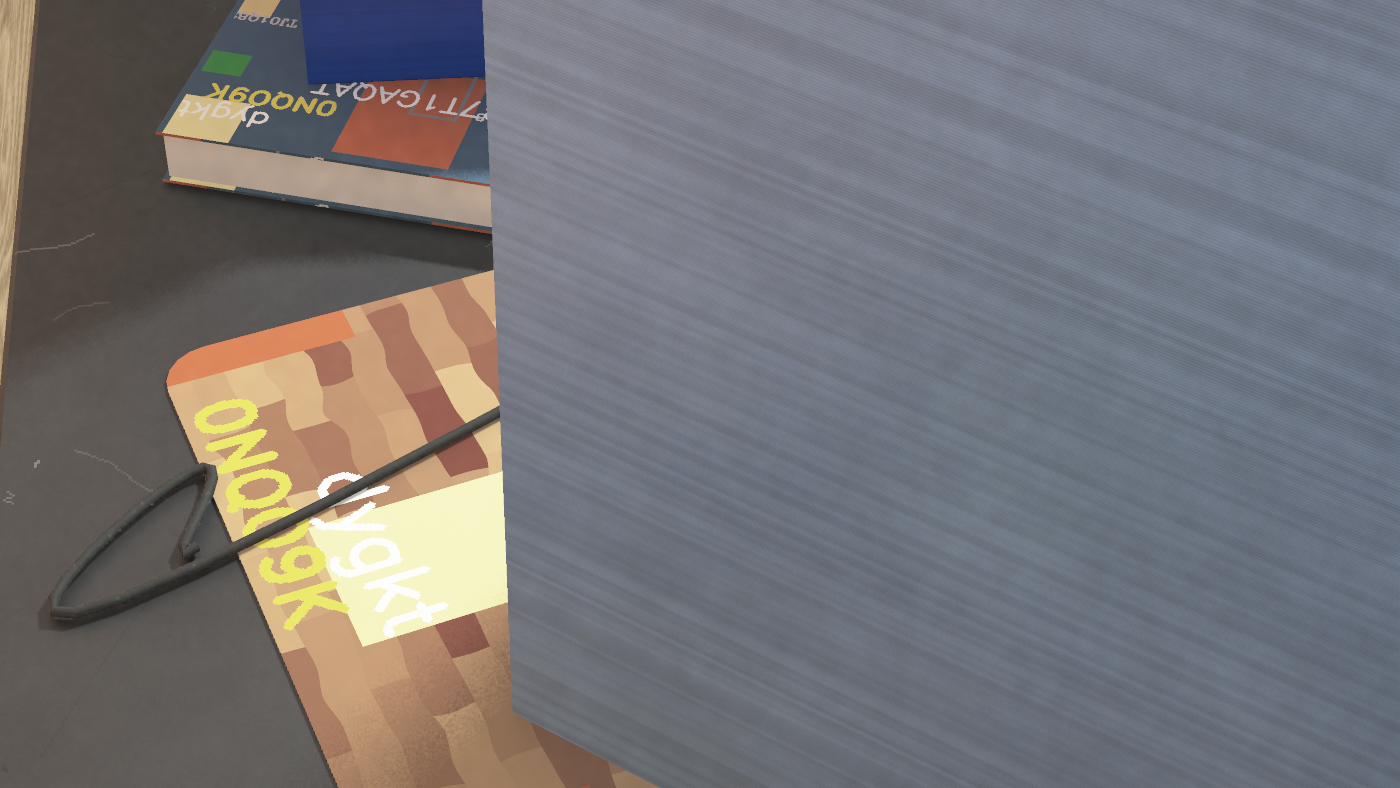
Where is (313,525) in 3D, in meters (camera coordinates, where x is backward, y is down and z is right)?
(-0.682, 0.035, -0.103)

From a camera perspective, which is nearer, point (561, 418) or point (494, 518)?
point (561, 418)

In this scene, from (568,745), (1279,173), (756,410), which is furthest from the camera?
(568,745)

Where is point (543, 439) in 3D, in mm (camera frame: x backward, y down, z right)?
(-564, 10, -35)

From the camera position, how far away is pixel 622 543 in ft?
1.871

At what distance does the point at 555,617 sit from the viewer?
60.2 centimetres

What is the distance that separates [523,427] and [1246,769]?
173 millimetres

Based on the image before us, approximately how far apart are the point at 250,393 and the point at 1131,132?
14.06 inches

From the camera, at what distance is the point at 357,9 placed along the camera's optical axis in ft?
2.548

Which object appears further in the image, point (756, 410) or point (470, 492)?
point (470, 492)

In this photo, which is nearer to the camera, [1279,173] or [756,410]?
[1279,173]

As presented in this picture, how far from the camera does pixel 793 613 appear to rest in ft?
1.810

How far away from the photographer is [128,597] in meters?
0.659

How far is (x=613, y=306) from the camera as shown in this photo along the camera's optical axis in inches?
20.64

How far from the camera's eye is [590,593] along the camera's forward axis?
58.8 cm

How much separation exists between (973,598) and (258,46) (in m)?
0.383

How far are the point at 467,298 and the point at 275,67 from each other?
0.110 m

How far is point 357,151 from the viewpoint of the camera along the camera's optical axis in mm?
770

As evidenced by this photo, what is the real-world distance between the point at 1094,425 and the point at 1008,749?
3.85 inches

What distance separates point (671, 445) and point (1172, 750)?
0.397 feet

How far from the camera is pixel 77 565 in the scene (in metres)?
0.666

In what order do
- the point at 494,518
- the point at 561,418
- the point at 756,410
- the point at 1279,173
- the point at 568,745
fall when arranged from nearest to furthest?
1. the point at 1279,173
2. the point at 756,410
3. the point at 561,418
4. the point at 568,745
5. the point at 494,518

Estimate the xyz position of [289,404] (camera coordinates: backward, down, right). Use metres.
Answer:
(-0.717, 0.003, -0.115)
